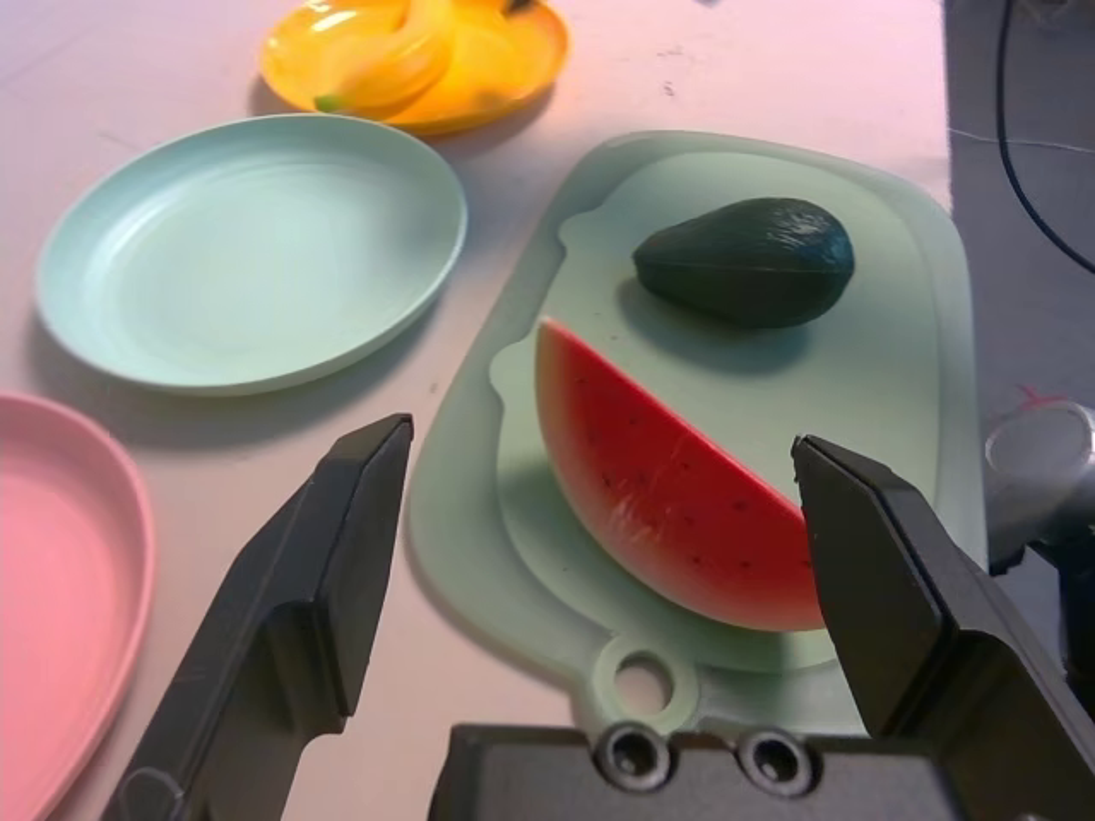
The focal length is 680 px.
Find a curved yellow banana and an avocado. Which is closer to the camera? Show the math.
Curved yellow banana: pixel (404, 60), depth: about 39.0 cm
Avocado: pixel (758, 264), depth: about 25.8 cm
Comparison: 25.8 < 39.0
Closer: avocado
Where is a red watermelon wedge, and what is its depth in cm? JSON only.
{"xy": [668, 503], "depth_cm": 19.4}
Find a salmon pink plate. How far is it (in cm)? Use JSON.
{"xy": [77, 548], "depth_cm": 23.5}
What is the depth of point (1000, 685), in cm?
7.5
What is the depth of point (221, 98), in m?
0.419
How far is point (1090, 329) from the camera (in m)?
1.365
